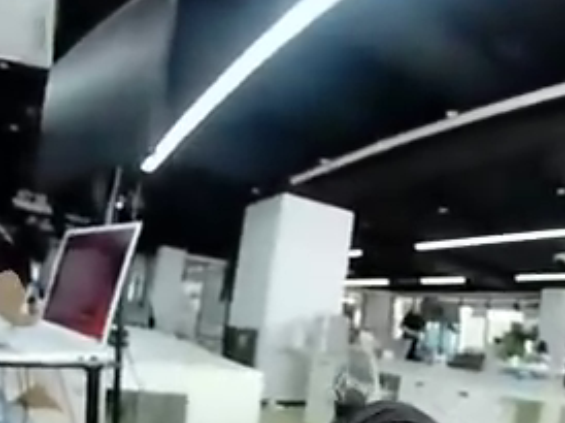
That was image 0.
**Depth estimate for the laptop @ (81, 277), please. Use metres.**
0.84 m

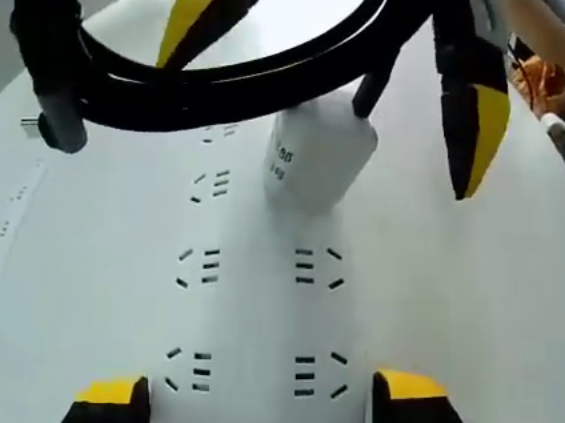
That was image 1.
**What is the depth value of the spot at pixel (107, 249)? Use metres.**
0.16 m

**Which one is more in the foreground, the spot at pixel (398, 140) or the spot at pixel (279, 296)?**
The spot at pixel (279, 296)

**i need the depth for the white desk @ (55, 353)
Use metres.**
0.12 m

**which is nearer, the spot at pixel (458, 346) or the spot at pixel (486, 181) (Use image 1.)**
The spot at pixel (458, 346)

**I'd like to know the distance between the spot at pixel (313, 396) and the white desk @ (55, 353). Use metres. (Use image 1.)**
0.16 m

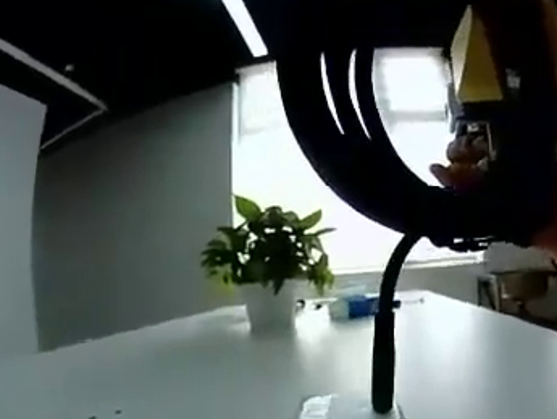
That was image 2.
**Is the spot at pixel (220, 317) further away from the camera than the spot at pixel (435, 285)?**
No

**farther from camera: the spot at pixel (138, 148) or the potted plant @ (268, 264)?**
The spot at pixel (138, 148)

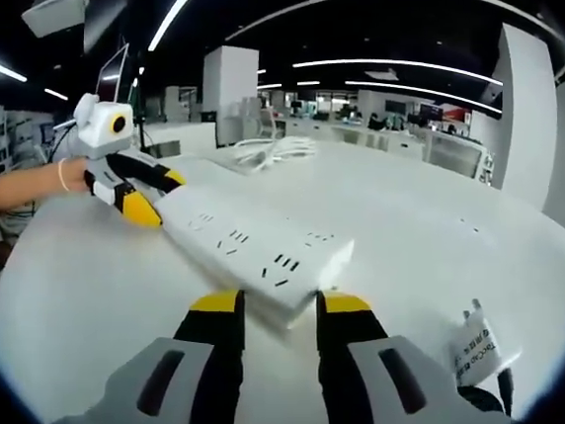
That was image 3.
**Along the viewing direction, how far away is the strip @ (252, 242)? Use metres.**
0.16 m

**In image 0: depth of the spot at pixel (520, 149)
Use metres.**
3.27 m

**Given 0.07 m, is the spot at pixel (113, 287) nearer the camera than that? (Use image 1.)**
No

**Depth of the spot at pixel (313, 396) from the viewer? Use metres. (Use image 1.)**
0.08 m

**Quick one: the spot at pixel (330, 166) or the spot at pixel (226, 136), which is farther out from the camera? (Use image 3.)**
The spot at pixel (226, 136)

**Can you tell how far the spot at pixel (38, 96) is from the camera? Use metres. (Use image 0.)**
3.40 m

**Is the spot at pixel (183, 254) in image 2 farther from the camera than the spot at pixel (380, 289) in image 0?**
No

